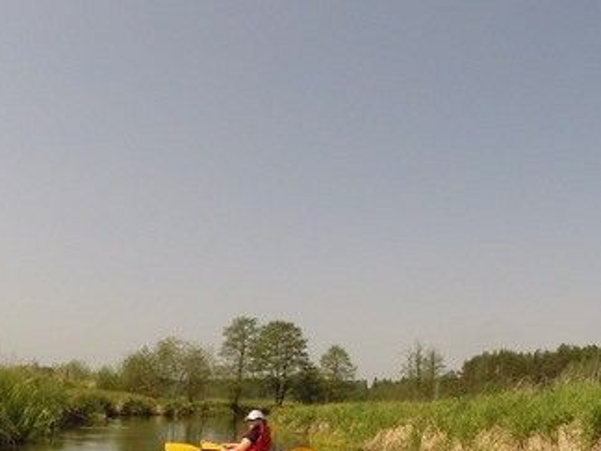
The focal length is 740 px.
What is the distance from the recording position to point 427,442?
18535mm

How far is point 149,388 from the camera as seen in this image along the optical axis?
51477mm

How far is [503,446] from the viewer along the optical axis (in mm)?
15080

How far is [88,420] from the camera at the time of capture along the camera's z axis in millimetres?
28772

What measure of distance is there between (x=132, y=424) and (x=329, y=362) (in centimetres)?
4309

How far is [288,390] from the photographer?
70786mm

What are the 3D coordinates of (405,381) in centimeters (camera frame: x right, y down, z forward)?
(621, 969, 4620)

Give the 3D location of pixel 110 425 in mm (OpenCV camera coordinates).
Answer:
(-7612, 8013, 28642)

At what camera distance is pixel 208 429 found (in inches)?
1277

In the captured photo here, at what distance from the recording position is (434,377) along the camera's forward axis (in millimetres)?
43080

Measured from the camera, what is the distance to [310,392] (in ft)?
232

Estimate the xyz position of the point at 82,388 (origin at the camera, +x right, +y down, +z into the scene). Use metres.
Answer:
(-9.33, 7.00, 30.59)

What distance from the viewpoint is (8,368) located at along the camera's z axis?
19.6 metres
